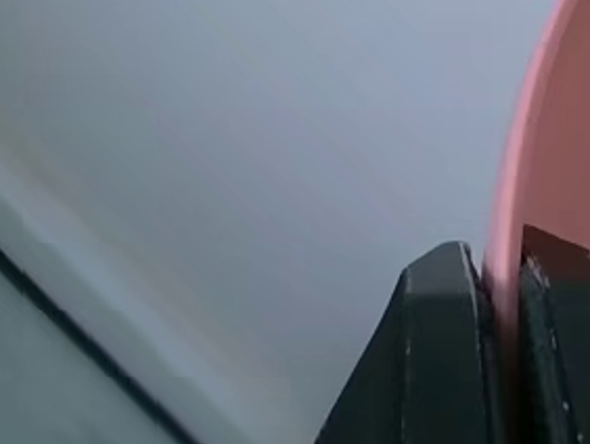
### please estimate depth for pixel (352, 426)
6.7 centimetres

### Work out how far pixel (540, 426) is from the camera's viewpoint.
6.7 centimetres

### Guess how far pixel (375, 348) is from the lens.
7.4 centimetres

